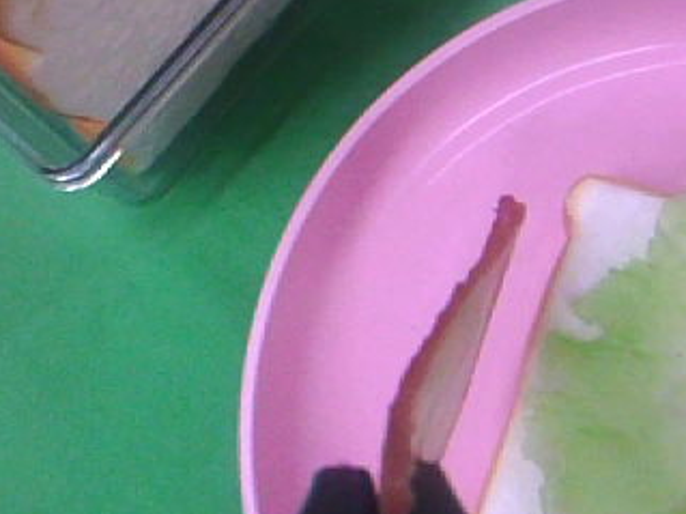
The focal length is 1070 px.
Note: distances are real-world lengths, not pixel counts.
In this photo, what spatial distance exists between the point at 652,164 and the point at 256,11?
0.331 ft

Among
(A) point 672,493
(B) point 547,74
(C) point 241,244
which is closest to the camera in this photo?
(A) point 672,493

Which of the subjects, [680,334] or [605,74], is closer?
[680,334]

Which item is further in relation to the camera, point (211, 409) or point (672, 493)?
point (211, 409)

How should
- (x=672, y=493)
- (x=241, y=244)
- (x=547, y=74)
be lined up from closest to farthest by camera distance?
(x=672, y=493) → (x=547, y=74) → (x=241, y=244)

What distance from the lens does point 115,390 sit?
27.9 centimetres

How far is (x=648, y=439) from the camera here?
0.745 ft

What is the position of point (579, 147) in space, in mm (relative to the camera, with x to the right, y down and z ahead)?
(57, -26, 258)

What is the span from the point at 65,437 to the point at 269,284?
74mm

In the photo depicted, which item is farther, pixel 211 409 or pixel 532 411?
pixel 211 409

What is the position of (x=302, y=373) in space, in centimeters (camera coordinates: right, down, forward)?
(-1.0, 2.7, 25.3)

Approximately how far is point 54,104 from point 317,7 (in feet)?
0.33

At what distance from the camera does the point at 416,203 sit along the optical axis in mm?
261

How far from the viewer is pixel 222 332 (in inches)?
10.88

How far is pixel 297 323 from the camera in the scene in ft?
0.83

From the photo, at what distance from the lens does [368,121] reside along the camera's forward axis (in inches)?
9.88

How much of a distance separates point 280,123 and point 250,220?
0.089ft

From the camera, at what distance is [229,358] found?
27.5 centimetres

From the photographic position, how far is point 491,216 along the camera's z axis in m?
0.26

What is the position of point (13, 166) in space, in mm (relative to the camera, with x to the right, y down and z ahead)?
(-89, -25, 297)

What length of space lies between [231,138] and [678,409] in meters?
0.13

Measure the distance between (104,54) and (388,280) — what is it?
0.09 metres

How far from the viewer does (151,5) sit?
0.704ft
